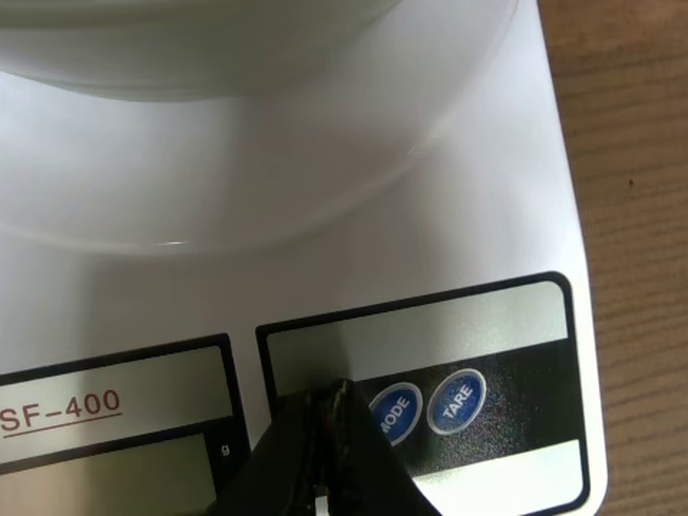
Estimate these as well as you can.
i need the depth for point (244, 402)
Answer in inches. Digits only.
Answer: 4
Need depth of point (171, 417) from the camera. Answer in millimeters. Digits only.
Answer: 91
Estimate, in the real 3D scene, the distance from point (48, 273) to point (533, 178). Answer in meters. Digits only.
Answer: 0.10
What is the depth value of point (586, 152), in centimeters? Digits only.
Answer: 13
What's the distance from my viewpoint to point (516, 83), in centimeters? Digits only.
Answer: 10
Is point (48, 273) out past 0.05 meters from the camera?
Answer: Yes.
